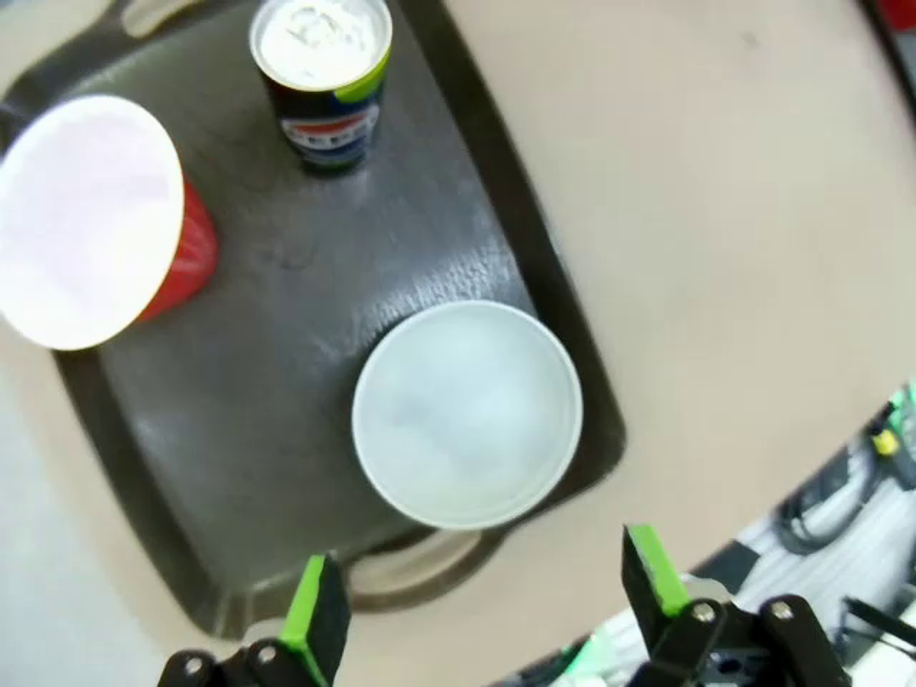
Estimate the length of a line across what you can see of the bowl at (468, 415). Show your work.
Real span ≈ 12.2 cm
Opposite edges: (466, 301), (466, 530)
Span in pixels = 530 - 301 = 229 px
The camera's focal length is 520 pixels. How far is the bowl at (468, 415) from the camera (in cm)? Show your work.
Depth = focal length × real span / span in pixels = 520 × 12.2 / 229 = 27.7 cm
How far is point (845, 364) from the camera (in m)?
0.372
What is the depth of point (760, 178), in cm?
33.4
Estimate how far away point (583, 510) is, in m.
0.341
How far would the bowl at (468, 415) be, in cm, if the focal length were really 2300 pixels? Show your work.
Depth = focal length × real span / span in pixels = 2300 × 12.2 / 229 = 122.5 cm
